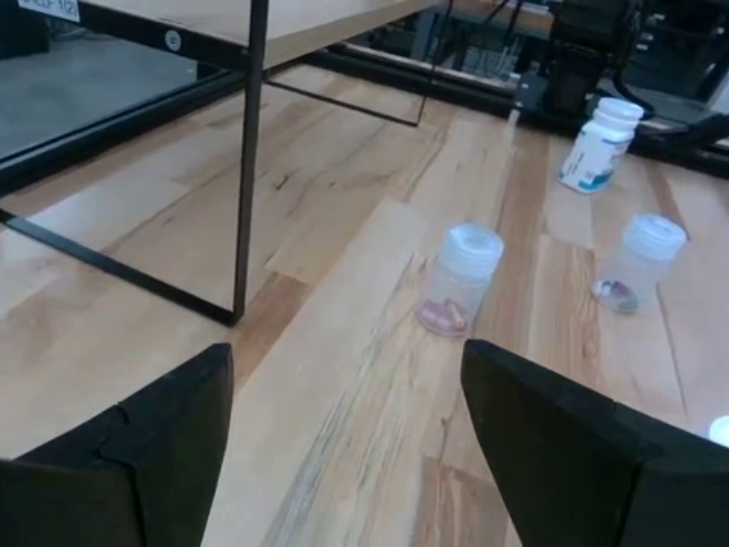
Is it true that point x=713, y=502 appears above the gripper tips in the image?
No.
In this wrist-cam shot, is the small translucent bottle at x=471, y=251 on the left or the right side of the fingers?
Hmm, right.
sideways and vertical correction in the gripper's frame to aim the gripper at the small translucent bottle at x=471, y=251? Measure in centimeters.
Move 8 cm right and 2 cm down.
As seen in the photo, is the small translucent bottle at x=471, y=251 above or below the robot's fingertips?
In the photo, the small translucent bottle at x=471, y=251 is above the robot's fingertips.
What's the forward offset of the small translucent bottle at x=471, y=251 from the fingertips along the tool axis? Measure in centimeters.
It's 16 cm.
